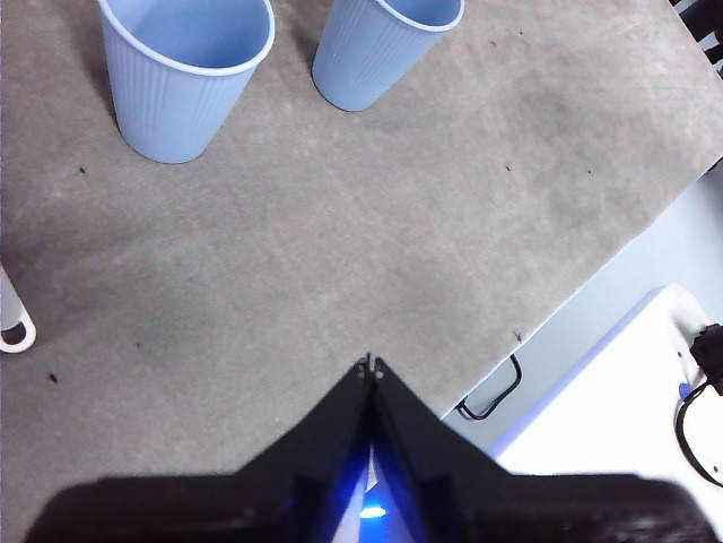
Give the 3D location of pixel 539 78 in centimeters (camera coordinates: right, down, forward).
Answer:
(17.9, -20.5, 54.7)

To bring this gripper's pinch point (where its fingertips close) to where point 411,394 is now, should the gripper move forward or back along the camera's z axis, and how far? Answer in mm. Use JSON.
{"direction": "back", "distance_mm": 25}

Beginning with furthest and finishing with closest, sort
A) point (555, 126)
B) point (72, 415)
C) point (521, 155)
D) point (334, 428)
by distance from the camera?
1. point (555, 126)
2. point (521, 155)
3. point (72, 415)
4. point (334, 428)

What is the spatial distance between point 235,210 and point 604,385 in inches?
13.29

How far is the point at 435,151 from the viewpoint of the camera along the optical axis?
0.443 metres

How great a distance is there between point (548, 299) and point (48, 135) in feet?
1.267

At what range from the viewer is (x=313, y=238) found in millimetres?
360

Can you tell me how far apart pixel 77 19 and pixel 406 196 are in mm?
255

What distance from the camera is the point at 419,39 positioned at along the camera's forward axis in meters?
0.337

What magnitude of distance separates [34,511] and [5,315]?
0.319ft

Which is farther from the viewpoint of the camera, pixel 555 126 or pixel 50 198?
pixel 555 126

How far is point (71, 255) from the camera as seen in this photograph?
0.286 metres

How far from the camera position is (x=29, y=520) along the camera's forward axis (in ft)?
0.789

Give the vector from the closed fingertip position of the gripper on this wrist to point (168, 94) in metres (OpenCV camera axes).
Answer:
(-0.100, -0.115, 0.123)

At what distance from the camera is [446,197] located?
0.432 m

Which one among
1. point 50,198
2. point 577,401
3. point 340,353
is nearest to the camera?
point 50,198

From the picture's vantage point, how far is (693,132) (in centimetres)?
66.1

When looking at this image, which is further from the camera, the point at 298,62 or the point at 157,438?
the point at 298,62

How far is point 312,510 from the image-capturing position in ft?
0.218

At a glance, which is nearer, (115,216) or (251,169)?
(115,216)

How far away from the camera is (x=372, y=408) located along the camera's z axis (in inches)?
4.43

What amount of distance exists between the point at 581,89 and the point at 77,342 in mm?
549

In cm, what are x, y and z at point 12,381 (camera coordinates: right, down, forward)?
(-17.7, 5.4, 25.5)

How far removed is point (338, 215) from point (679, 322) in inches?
14.77

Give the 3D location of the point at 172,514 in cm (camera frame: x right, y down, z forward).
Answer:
(-2.0, 2.5, 5.2)

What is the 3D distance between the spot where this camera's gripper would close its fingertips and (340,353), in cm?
21.1

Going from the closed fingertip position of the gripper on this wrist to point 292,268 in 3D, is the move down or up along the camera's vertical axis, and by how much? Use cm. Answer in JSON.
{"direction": "up", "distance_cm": 2.9}
